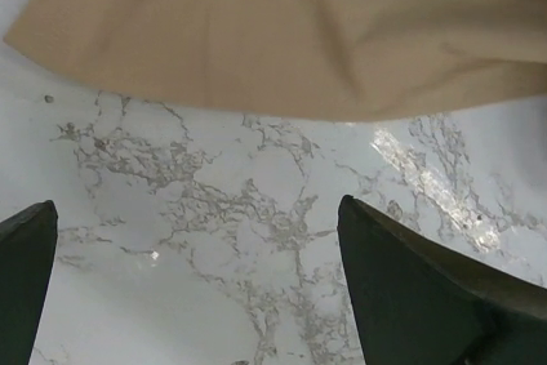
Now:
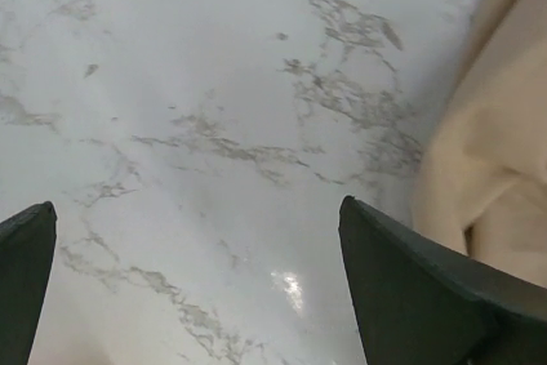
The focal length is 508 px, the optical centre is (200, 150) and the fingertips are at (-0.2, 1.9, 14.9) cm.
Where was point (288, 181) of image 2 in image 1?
[91, 262]
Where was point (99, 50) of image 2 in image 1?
out of view
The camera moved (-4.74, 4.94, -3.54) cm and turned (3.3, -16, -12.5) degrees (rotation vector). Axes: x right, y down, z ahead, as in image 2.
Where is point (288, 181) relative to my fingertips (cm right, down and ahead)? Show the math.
In image 1: (91, 262)
Lens distortion: small
Without the rotation = (91, 262) rotated by (-3.3, 16, 12.5) degrees = (209, 279)
Shift in y = 279 − 181 = 98 px
Pixels from centre = 279 − 150 = 129 px
Depth = (focal length × move down − pixels from centre × move ahead) / shift = (508 × 4.94 − 129 × (-3.54)) / 98 = (2509.52 − (-456.66)) / 98 = 2966.18 / 98 = 30.3 cm
Right of the camera = (x − centre x) × depth / focal length = (288 − 200) × 30.3 / 508 = 5.2 cm
Down from the camera = (y − centre y) × depth / focal length = (181 − 150) × 30.3 / 508 = 1.8 cm
Offset = (right, down, depth) − fingertips = (5.2, 1.8, 30.3) − (-0.2, 1.9, 14.9) = (5.4, -0.1, 15.4) cm
Would closing now pinch that exact spot? no
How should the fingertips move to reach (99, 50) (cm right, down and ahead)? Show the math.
In image 1: out of view, so can't triangulate
Estimated depth ≈ 33.3 cm
Right of the camera = (x − centre x) × depth / focal length = (99 − 200) × 33.3 / 508 = -6.6 cm
Down from the camera = (y − centre y) × depth / focal length = (50 − 150) × 33.3 / 508 = -6.6 cm
Offset = (right, down, depth) − fingertips = (-6.6, -6.6, 33.3) − (-0.2, 1.9, 14.9) = (-6.4, -8.5, 18.4) cm
Would closing now pinch that exact spot? no
